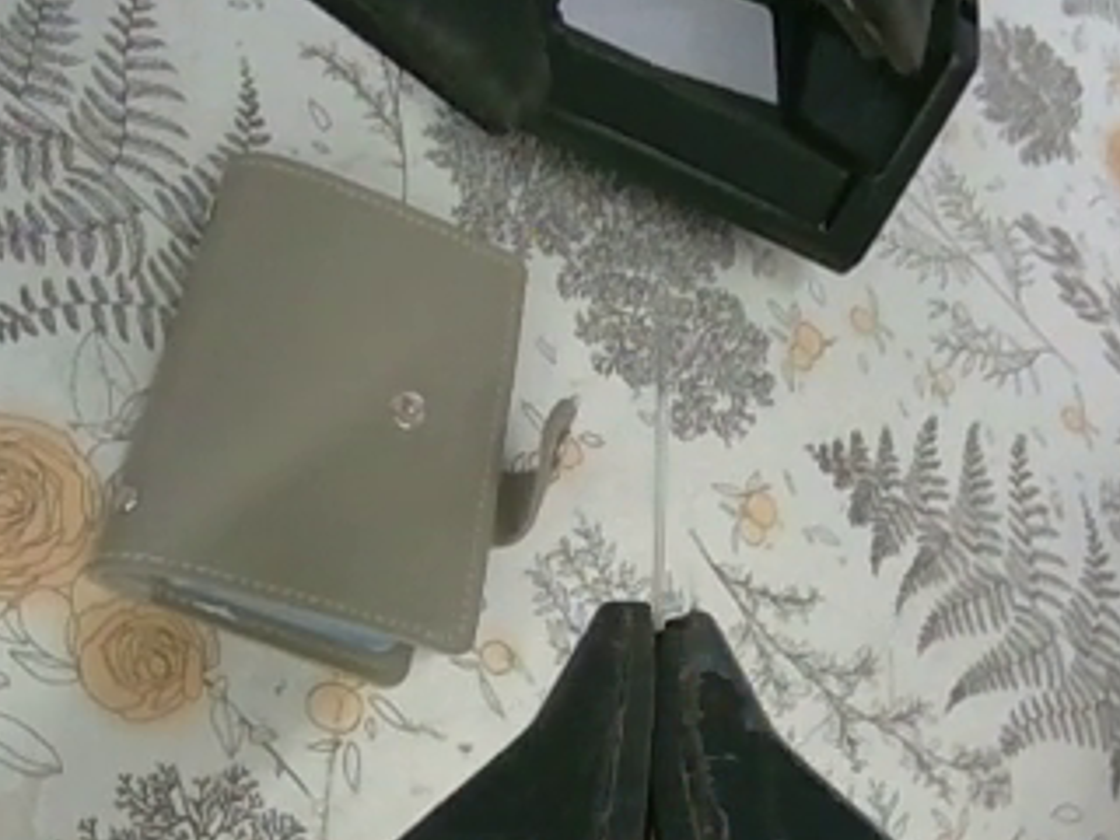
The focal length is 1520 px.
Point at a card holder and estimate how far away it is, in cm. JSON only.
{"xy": [320, 449], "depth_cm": 32.7}
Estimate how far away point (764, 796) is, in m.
0.096
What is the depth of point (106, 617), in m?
0.310
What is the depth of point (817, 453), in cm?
43.2
